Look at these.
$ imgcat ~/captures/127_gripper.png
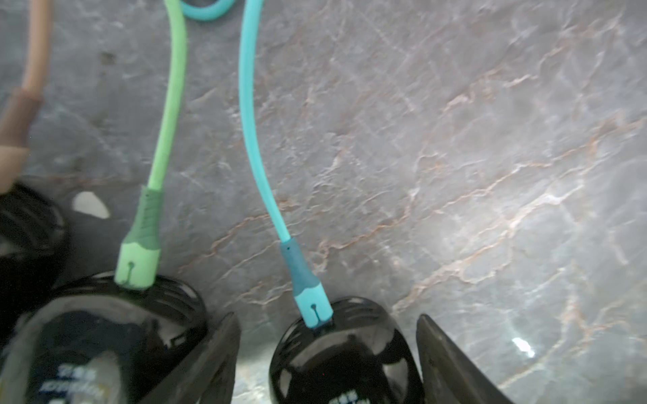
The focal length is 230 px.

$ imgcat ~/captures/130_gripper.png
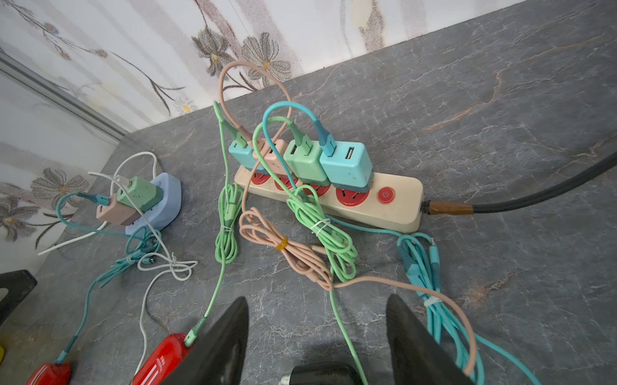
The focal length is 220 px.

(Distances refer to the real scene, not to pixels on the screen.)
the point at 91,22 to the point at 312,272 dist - 0.62 m.
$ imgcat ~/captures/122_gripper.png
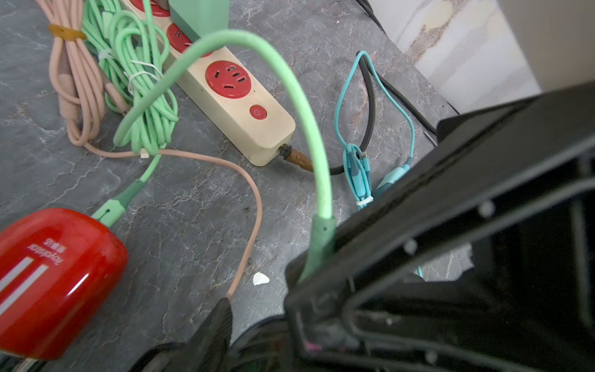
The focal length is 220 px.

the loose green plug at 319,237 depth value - 0.06 m.
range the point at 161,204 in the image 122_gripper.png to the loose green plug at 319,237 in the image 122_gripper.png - 0.14 m.
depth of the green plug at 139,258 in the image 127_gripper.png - 0.07 m.
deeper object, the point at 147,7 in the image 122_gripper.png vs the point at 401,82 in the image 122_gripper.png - The point at 401,82 in the image 122_gripper.png.
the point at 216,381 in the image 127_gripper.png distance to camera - 0.08 m.
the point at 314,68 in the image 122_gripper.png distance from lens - 0.28 m.
